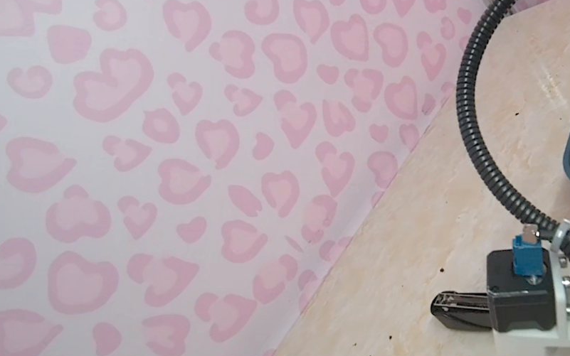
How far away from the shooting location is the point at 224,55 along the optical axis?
0.73m

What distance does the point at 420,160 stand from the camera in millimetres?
738

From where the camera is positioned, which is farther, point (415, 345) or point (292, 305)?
point (292, 305)

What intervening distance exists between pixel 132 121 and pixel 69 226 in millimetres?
139

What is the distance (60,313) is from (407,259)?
16.27 inches

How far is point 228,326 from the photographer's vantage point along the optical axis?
71.4 centimetres

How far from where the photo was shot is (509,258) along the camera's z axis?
21.6 centimetres

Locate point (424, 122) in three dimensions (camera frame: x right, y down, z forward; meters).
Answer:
(0.253, -0.095, 0.840)

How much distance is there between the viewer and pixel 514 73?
0.69m

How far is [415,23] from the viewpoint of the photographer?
837 millimetres

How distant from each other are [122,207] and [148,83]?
15.3 cm

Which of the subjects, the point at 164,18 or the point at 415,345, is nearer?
the point at 415,345

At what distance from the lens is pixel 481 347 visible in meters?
0.40

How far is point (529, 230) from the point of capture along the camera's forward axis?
0.20 meters

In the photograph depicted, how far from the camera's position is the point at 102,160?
0.68 meters

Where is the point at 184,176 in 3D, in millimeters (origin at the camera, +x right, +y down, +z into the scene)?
(-123, -1, 706)

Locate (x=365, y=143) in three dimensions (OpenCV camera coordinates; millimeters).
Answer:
(137, -53, 796)

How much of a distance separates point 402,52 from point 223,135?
33.7 cm

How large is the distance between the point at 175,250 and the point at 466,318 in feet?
1.36

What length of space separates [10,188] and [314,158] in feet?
1.20
